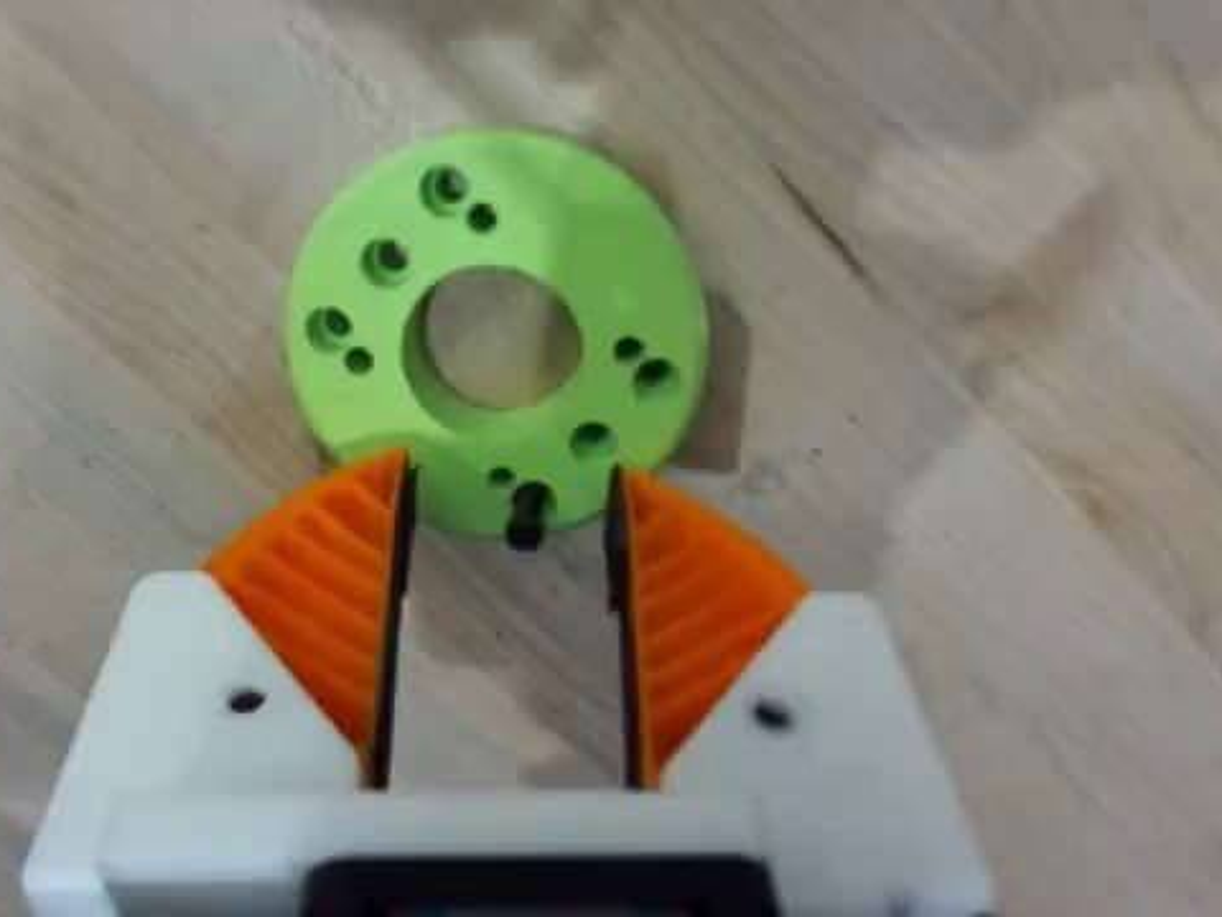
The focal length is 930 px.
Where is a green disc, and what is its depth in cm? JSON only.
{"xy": [492, 199], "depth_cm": 18.5}
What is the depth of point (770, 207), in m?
0.202
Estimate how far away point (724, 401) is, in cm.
21.8
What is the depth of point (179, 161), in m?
0.206
